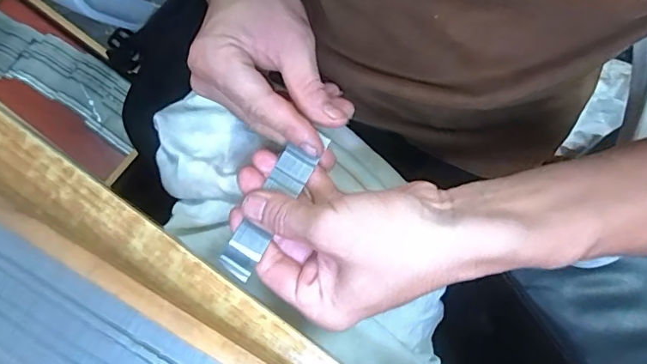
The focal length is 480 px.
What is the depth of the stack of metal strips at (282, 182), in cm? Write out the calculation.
Opposite edges: (305, 151), (230, 275)
Physical span ≈ 8.9 cm
Span in pixels = √((305 − 230)² + (275 − 151)²) = 145 px
Distance = focal length × physical span ÷ span in pixels = 480 × 8.9 ÷ 145 = 29.5 cm
